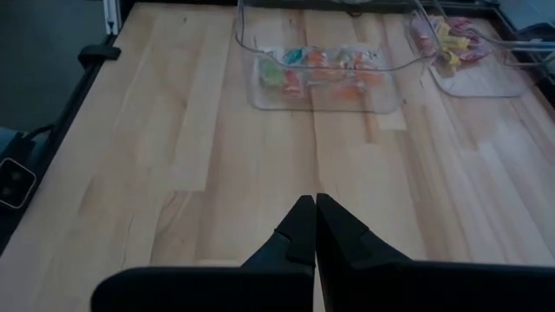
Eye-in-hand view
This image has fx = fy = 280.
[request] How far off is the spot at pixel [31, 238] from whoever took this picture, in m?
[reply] Depth: 0.293 m.
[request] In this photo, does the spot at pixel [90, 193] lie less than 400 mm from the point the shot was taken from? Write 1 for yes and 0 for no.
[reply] 1
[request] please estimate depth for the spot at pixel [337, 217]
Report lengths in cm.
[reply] Estimated at 8.3 cm.
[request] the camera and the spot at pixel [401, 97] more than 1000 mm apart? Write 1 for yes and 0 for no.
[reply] 0
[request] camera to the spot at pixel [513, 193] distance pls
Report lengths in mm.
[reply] 355 mm from the camera.
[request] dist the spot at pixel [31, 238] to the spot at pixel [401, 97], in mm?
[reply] Around 510 mm.
